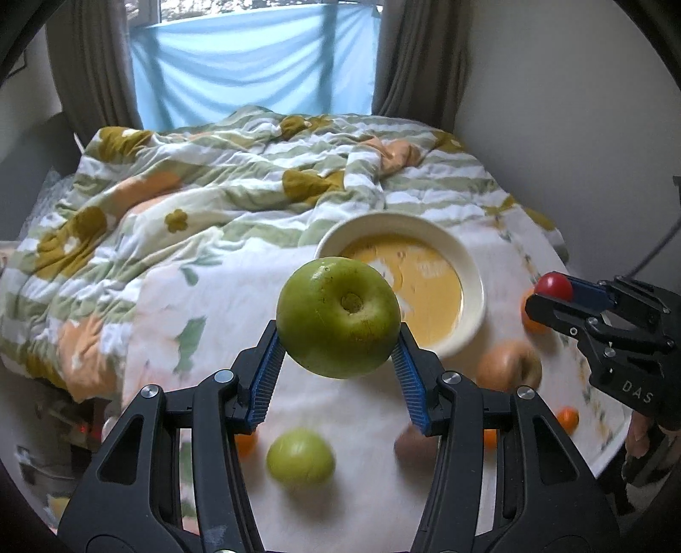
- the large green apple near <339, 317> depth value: 3 inches
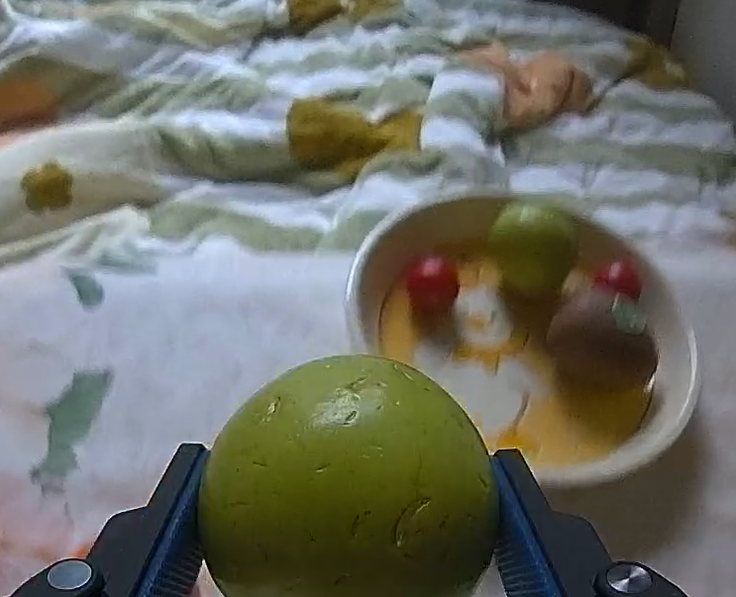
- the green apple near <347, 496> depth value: 3 inches
